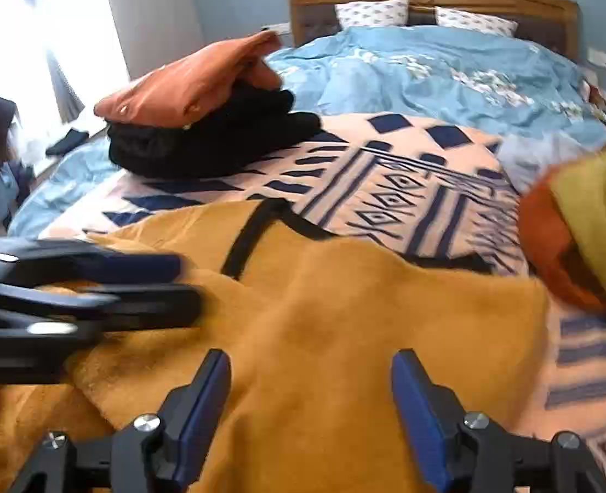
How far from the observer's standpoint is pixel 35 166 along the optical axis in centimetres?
177.0

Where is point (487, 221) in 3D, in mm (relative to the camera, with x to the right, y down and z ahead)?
(160, -24, 262)

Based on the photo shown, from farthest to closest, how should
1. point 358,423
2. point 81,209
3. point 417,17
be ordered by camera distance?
point 417,17 → point 81,209 → point 358,423

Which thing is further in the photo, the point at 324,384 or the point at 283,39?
the point at 283,39

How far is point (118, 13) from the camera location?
1766mm

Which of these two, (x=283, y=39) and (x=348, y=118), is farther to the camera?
(x=283, y=39)

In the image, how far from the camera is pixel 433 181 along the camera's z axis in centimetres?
31.7

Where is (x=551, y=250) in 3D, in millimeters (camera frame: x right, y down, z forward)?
(176, -1, 192)

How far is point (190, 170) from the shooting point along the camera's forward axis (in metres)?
0.394

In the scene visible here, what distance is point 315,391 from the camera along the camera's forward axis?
4.78 inches

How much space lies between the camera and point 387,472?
97 mm

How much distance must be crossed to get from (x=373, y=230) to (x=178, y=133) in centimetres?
24.8

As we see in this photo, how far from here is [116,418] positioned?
5.58 inches

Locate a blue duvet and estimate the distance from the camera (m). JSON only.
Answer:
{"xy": [433, 75], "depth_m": 0.942}

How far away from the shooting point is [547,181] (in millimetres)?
227

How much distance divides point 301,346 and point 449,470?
0.084m

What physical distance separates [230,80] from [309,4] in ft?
6.680

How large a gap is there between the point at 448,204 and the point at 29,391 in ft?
1.213
